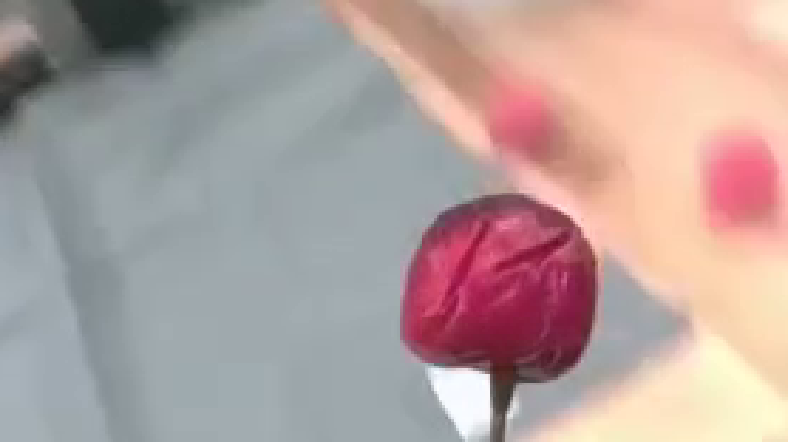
Seen from the camera, the red cherry at (500,284) lies at a depth of one hundred eleven millimetres.
The red cherry at (500,284) has a width of twenty-four millimetres.
